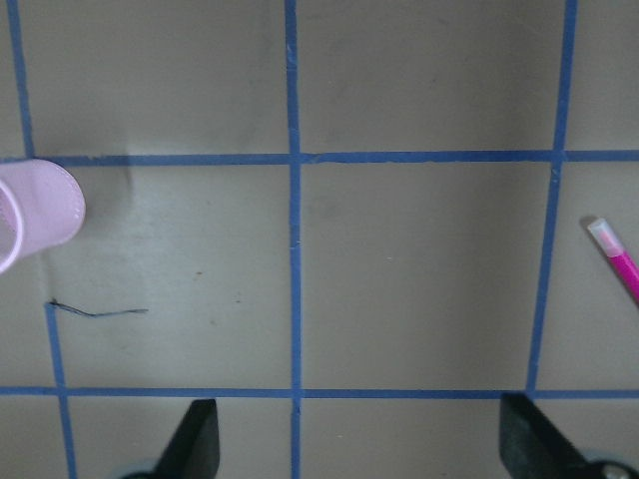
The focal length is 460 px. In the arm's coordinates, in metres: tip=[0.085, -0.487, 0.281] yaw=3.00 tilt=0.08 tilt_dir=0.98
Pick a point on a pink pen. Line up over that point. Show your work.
Pink pen: pixel (600, 229)
Going straight down, the gripper lands at: (344, 252)
Error right in the image ≈ 0.238 m
Error up in the image ≈ 0.020 m
Image right, in the arm's axes = (cos(yaw), sin(yaw)) = (cos(3.00), sin(3.00)) = (-0.990, 0.141)
Image up, in the arm's axes = (-sin(yaw), cos(yaw)) = (-0.141, -0.990)
Move = error right × image right + error up × image up = 0.238 × (-0.990, 0.141) + 0.020 × (-0.141, -0.990) = (-0.238, 0.014) m
Target = tip + move = (0.085, -0.487) + (-0.238, 0.014) = (-0.153, -0.473) m
Length of the move = √((-0.238)² + 0.014²) = 0.238 m
Lined up to begin with (within 0.02 m)? 0.238 ≥ 0.02, so no
